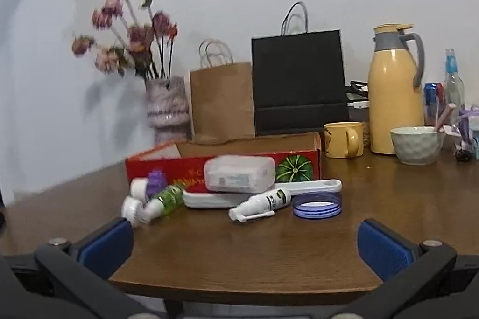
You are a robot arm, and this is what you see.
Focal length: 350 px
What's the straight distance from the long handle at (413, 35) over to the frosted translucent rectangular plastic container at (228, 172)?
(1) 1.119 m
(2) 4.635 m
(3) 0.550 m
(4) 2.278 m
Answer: (3) 0.550 m
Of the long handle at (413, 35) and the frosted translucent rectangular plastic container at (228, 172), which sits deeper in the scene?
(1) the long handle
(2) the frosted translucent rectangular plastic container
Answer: (1) the long handle
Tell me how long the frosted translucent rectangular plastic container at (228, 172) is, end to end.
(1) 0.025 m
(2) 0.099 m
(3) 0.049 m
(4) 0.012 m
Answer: (2) 0.099 m
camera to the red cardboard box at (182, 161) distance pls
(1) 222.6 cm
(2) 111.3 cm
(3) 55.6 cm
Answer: (3) 55.6 cm
